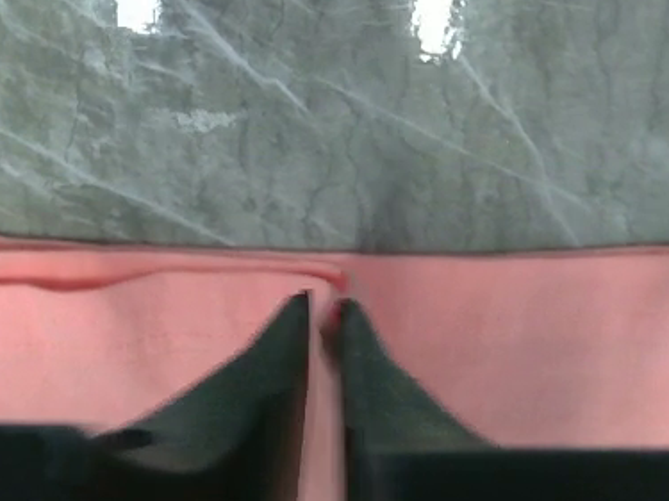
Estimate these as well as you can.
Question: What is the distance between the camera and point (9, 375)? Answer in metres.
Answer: I'd estimate 0.202 m.

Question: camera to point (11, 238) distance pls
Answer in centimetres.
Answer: It's roughly 19.1 cm from the lens.

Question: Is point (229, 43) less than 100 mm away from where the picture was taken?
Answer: nope

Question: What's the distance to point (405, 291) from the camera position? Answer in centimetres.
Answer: Roughly 19.3 cm.

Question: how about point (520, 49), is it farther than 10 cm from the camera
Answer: yep

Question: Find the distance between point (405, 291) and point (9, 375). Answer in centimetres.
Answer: They're about 11.6 cm apart.

